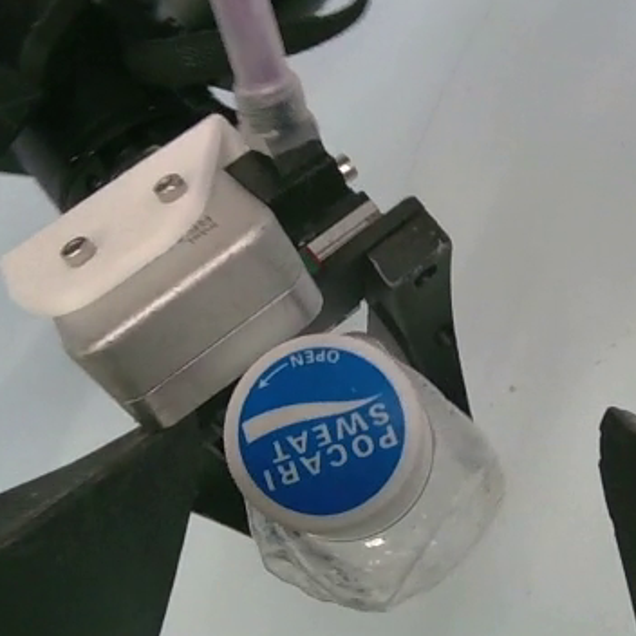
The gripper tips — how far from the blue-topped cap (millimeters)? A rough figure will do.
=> 48 millimetres
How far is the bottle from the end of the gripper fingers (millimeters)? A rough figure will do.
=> 47 millimetres
